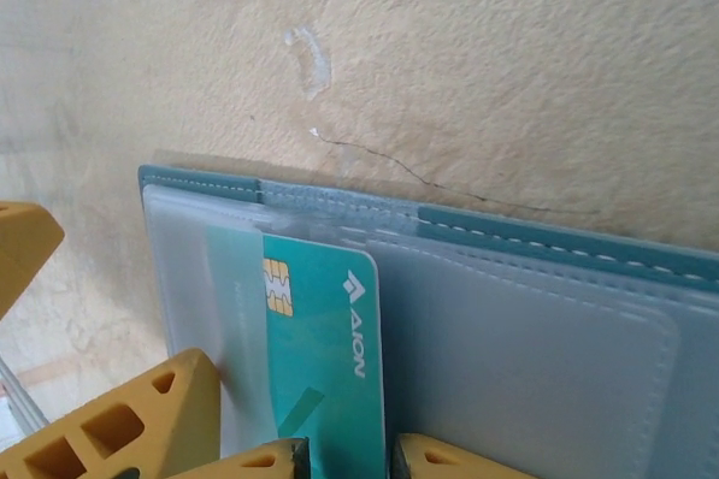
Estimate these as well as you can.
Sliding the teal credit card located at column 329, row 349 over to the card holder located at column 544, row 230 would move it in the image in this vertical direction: up.
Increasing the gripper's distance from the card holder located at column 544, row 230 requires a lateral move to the left.
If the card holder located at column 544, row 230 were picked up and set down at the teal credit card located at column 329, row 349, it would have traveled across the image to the left.
